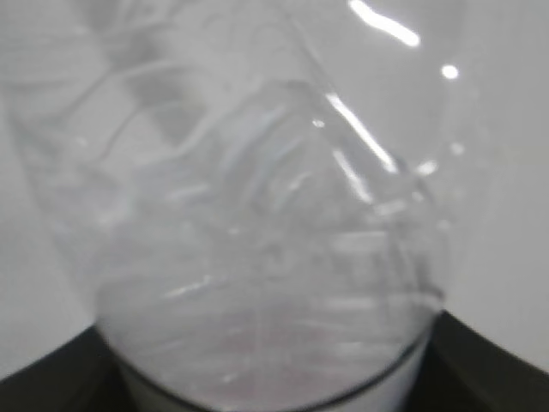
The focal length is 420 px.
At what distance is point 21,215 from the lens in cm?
22.9

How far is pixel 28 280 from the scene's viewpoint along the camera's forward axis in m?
0.218

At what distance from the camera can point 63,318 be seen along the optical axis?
22.8 cm

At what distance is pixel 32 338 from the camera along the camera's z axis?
208 mm

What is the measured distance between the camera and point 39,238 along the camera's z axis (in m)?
0.233

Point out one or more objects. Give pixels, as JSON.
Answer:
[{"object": "ribbed bottle", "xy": [258, 215]}]

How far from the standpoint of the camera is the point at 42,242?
0.233 metres

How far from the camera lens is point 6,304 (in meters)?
0.203
